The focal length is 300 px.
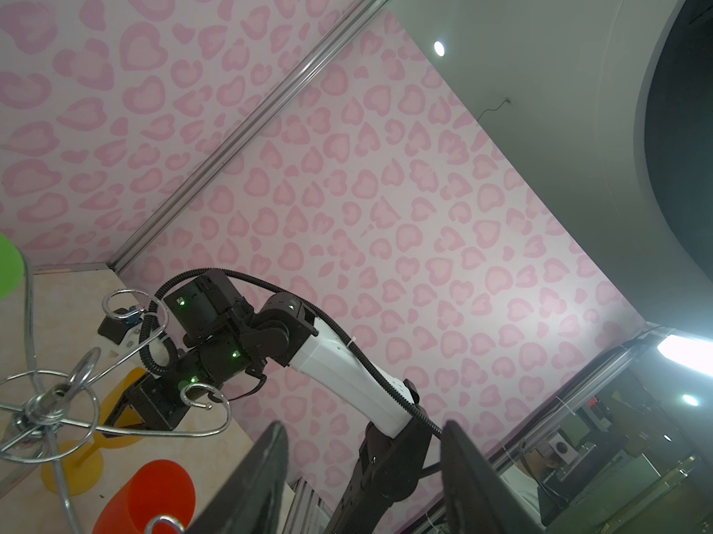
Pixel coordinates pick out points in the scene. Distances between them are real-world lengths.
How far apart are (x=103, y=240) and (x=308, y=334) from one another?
2.163ft

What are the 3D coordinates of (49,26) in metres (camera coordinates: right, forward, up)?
(-0.374, 0.370, 0.275)

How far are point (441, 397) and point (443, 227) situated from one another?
425 millimetres

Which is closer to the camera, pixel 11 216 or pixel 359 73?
pixel 11 216

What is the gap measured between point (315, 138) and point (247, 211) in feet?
0.834

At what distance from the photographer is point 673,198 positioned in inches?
75.01

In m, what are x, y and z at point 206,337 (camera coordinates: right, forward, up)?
(-0.183, 0.368, -0.080)

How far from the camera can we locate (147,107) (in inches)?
21.39

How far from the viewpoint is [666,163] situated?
5.973 feet

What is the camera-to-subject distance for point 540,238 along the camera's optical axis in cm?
76.8

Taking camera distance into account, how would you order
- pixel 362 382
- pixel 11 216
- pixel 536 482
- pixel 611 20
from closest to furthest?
pixel 362 382, pixel 11 216, pixel 536 482, pixel 611 20

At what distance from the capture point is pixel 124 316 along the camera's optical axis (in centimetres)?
37.2

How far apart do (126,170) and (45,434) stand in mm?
583

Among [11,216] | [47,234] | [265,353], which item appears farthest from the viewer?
[47,234]

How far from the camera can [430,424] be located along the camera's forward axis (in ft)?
1.265

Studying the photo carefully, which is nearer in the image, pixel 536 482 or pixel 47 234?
pixel 47 234

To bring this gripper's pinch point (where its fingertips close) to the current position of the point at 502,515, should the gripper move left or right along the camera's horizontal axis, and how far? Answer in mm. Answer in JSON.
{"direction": "right", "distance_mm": 28}

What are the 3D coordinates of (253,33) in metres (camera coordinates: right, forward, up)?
(-0.200, 0.585, 0.425)

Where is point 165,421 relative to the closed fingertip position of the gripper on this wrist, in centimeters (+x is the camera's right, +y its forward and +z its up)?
(-22.5, 26.1, -11.8)

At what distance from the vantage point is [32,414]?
0.571ft

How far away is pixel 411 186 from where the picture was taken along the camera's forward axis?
30.63 inches

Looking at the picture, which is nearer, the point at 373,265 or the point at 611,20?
the point at 373,265

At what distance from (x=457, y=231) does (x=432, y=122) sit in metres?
0.270

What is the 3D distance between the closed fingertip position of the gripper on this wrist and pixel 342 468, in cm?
85.9

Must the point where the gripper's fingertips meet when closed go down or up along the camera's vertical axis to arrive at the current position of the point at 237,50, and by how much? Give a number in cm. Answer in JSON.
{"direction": "up", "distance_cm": 44.5}

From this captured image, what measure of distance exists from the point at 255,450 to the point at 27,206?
2.308ft

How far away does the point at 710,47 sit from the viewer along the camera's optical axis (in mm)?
1577
